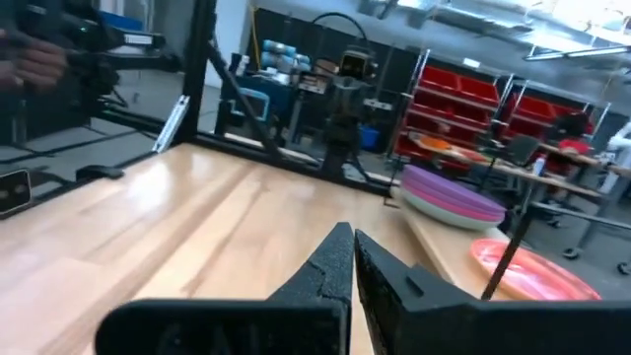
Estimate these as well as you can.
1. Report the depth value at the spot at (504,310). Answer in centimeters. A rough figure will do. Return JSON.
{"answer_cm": 3}
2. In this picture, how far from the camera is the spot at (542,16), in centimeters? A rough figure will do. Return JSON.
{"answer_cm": 409}
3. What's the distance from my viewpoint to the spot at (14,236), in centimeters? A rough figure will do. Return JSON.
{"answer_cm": 33}
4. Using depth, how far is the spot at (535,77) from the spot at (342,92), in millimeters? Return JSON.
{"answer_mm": 4978}
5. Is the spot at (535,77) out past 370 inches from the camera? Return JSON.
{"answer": false}
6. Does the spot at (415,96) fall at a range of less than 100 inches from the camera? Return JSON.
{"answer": false}
